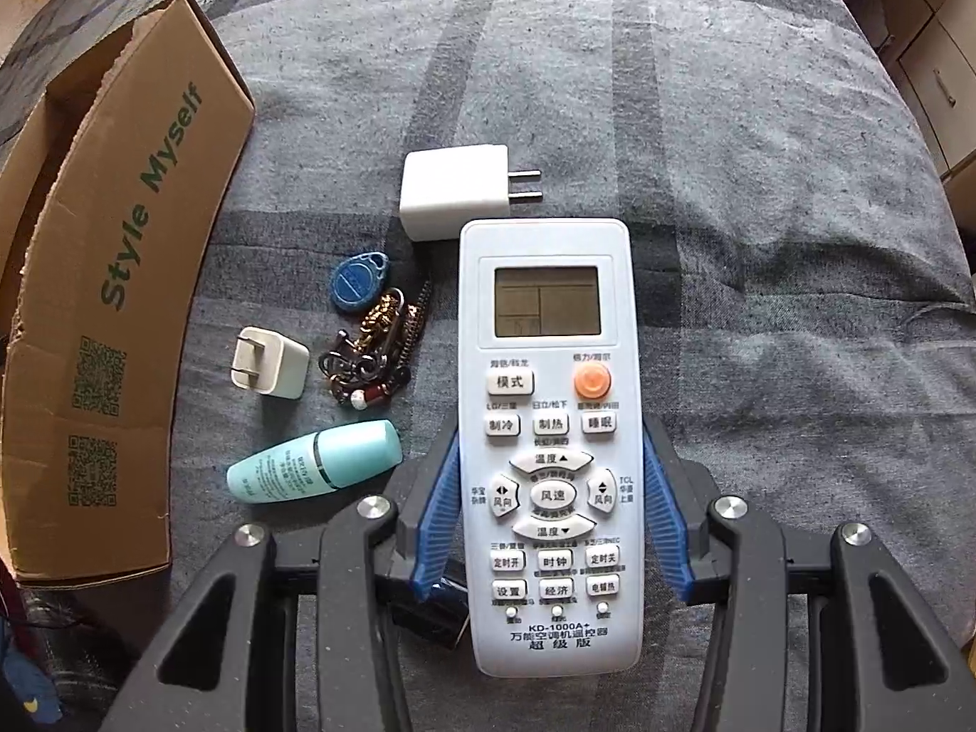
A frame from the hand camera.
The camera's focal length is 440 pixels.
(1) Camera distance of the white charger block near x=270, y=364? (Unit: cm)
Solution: 16.1 cm or so.
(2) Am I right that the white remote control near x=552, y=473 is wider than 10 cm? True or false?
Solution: False.
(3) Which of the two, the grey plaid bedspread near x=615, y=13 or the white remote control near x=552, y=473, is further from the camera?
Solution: It's the grey plaid bedspread.
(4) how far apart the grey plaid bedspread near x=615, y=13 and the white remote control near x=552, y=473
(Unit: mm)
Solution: 307 mm
